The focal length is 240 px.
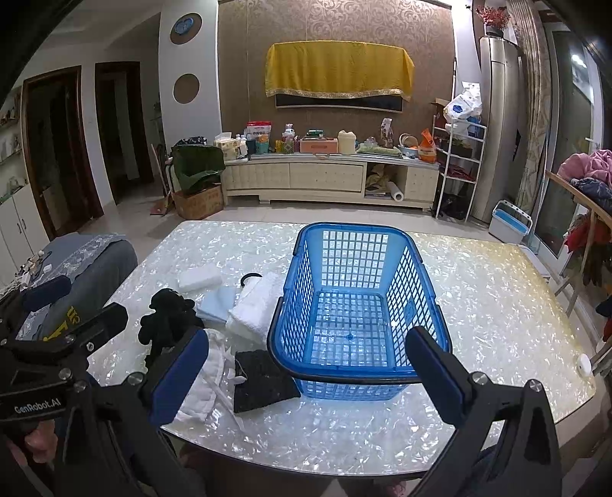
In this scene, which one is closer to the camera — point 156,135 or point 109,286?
point 109,286

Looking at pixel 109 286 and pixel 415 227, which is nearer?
pixel 109 286

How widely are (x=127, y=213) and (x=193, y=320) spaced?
2.547m

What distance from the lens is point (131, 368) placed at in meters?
0.295

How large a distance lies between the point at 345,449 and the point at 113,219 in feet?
9.605

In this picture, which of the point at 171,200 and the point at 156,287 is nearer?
the point at 156,287

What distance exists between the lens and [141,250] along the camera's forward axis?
4.652 feet

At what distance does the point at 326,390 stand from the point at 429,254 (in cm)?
44.4

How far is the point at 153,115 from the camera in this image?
7.341 ft

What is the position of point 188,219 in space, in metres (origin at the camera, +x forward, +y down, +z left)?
(1.669, -0.324, 0.945)

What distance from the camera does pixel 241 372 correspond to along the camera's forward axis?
0.309 m

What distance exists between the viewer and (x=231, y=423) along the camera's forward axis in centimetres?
25.0

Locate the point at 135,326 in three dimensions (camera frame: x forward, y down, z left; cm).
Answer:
(37.1, 13.5, 35.2)

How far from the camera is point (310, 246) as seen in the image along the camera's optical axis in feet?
1.265

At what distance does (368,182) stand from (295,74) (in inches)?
42.89

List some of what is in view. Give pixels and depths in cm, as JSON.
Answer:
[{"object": "blue basket", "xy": [359, 306], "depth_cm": 42.4}]

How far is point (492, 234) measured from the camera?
4.797 ft

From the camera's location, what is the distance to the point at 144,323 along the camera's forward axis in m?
0.332
